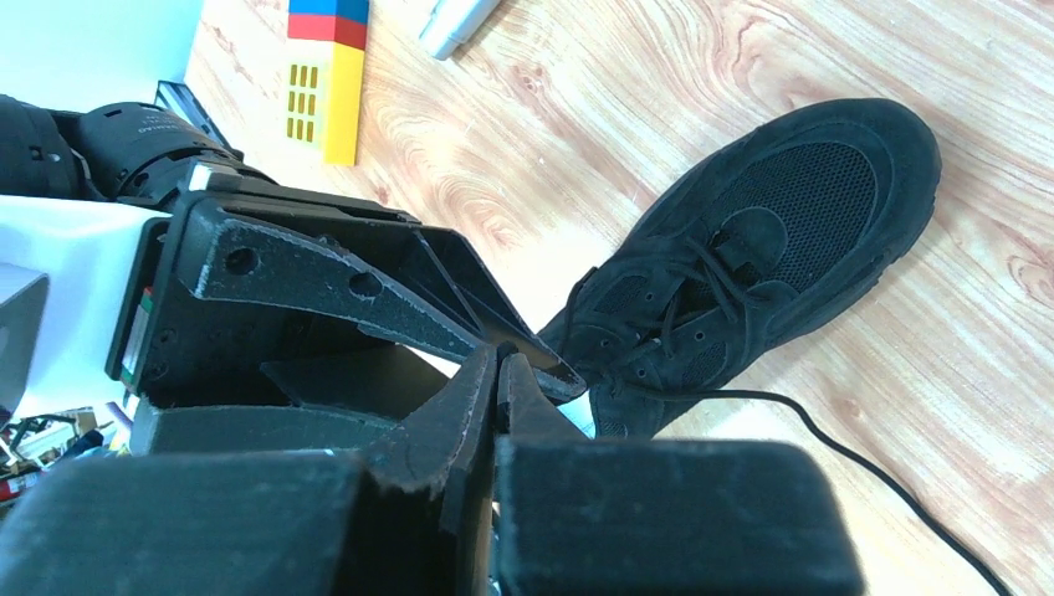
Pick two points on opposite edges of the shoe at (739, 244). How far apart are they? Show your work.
True size ≈ 9.5 cm
Edge pixels: (691, 170), (799, 335)
Size in the image = sqrt((799 - 691)^2 + (335 - 170)^2) = 197 px
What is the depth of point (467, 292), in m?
0.199
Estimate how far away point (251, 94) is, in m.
0.549
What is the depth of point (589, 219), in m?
0.351
